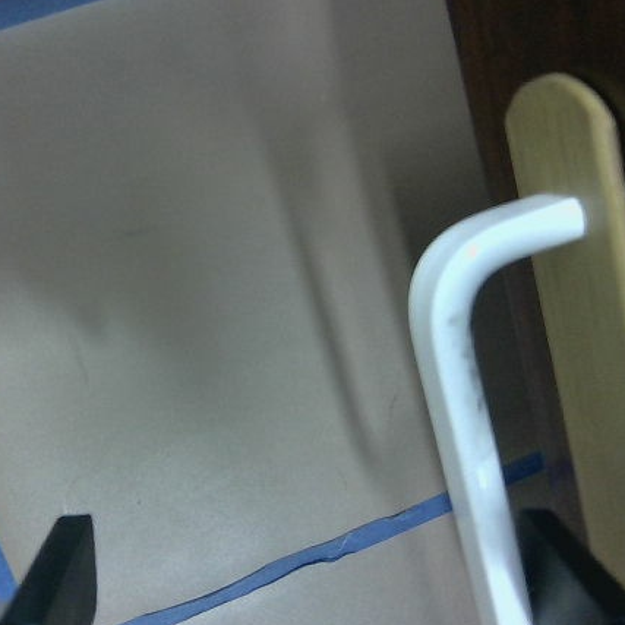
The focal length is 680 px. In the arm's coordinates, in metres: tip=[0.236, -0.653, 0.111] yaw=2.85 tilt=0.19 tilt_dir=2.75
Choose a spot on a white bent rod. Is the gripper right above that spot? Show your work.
White bent rod: at (454, 338)
Where the gripper would land: (225, 391)
Offset right in the image ≈ 0.035 m
Offset up in the image ≈ 0.045 m
Image right, in the arm's axes = (cos(yaw), sin(yaw)) = (cos(2.85), sin(2.85)) = (-0.958, 0.287)
Image up, in the arm's axes = (-sin(yaw), cos(yaw)) = (-0.287, -0.958)
Move = offset right × image right + offset up × image up = 0.035 × (-0.958, 0.287) + 0.045 × (-0.287, -0.958) = (-0.046, -0.033) m
New position = tip + move = (0.236, -0.653) + (-0.046, -0.033) = (0.190, -0.686) m
Length of the move = √((-0.046)² + (-0.033)²) = 0.057 m
Lined up (within 0.02 m)? 0.057 ≥ 0.02, so no
